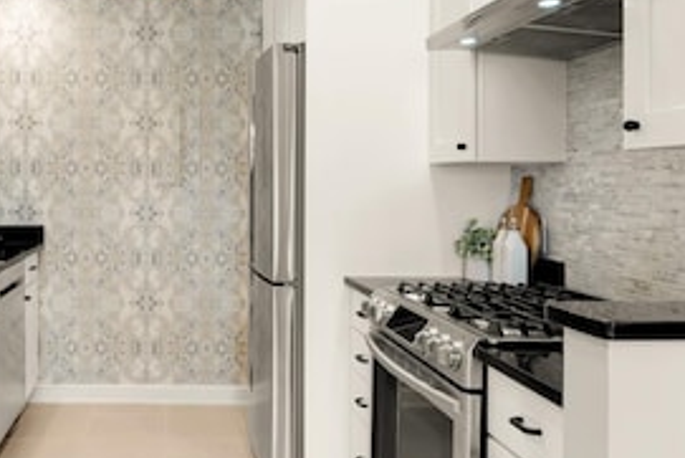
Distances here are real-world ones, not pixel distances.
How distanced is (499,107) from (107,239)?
8.21 feet

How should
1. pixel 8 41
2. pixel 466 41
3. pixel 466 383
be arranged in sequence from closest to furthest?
pixel 466 383, pixel 466 41, pixel 8 41

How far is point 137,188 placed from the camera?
4.38 meters

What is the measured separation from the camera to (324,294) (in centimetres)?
316

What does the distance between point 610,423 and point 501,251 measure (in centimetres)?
167

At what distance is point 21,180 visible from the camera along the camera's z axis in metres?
4.20

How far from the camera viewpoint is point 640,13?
1952 millimetres

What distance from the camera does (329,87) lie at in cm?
308

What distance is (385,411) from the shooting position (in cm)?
260

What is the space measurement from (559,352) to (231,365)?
290cm

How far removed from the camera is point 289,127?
3107 millimetres

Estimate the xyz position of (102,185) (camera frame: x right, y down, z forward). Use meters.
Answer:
(-1.48, -0.26, 4.32)

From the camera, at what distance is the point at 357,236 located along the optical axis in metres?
3.17

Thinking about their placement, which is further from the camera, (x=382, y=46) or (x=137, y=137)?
(x=137, y=137)

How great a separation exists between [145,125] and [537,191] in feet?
7.58

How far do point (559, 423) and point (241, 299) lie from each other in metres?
3.13

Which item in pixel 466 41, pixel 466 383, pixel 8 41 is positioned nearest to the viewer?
pixel 466 383

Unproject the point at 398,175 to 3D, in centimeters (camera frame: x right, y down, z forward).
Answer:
(20, -23, 318)

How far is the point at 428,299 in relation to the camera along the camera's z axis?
98.4 inches

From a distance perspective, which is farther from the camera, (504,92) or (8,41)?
(8,41)

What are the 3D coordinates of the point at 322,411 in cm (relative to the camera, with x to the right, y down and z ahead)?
(-11, 76, 320)

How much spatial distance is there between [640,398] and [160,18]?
3659 millimetres

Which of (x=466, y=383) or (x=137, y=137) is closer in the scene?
(x=466, y=383)
